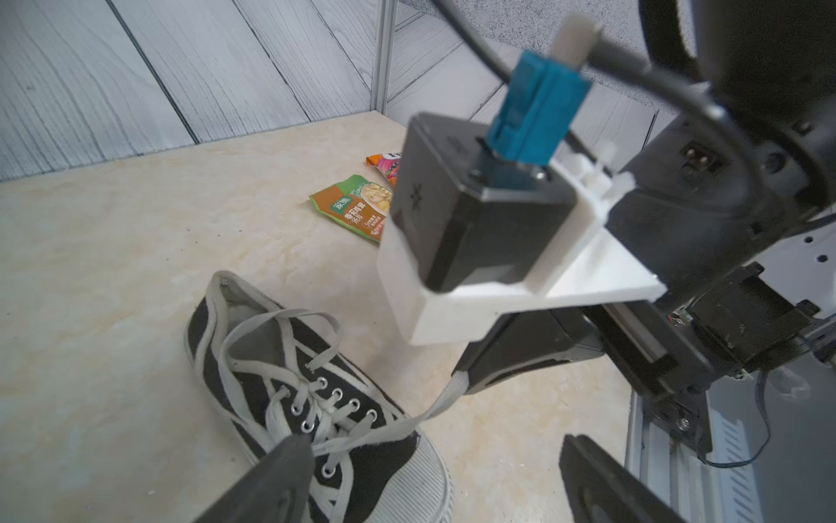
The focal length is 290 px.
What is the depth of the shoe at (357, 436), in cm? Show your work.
Real size ≈ 20.0 cm
Edge pixels: (189, 357), (450, 480)
Apparent size = √((450 − 189)² + (480 − 357)²) = 289 px
Depth = focal length × real size ÷ apparent size = 290 × 20.0 ÷ 289 = 20.1 cm
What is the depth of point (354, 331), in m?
0.300
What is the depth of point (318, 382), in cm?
19.7
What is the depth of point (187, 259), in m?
0.306
